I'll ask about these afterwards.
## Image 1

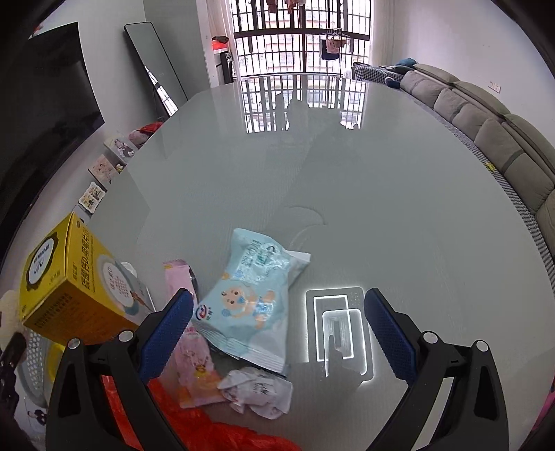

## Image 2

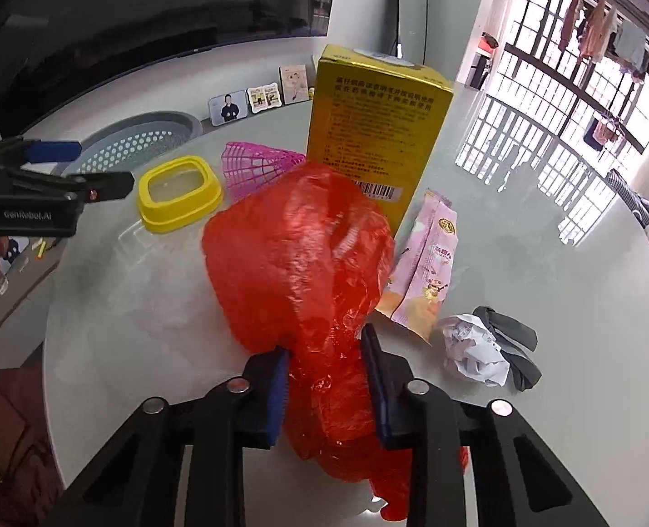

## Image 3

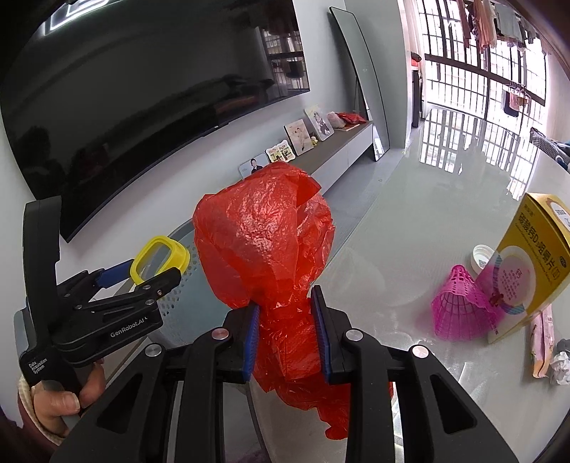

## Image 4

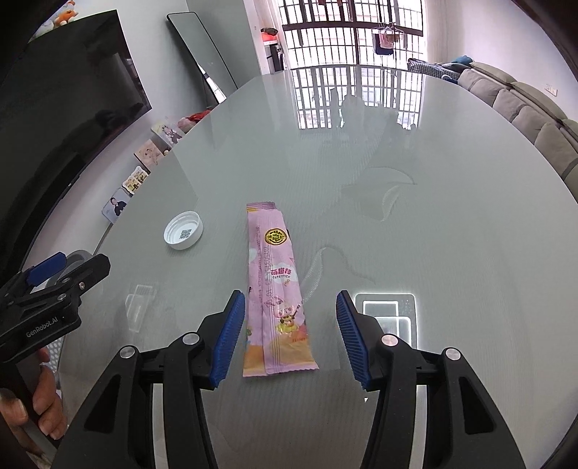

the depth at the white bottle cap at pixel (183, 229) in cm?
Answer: 19.5
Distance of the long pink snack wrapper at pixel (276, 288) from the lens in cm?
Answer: 12.9
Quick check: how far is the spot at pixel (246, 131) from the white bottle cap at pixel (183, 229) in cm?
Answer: 21.8
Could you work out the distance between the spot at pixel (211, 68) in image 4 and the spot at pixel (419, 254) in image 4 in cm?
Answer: 208.3
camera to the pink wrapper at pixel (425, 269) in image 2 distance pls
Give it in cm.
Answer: 17.0
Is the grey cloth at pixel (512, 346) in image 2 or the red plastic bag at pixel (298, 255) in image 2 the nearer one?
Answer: red plastic bag
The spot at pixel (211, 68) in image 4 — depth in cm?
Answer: 134.6
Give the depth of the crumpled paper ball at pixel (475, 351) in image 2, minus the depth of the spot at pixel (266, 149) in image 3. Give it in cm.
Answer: -102.1
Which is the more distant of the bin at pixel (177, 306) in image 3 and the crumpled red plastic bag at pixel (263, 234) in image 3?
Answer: bin
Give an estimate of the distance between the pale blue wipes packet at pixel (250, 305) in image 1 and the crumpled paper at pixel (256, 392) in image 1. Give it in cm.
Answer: 6.0
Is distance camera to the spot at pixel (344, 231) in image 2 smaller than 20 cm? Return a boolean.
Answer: true
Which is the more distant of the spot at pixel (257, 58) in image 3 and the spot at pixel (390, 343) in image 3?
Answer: spot at pixel (257, 58) in image 3
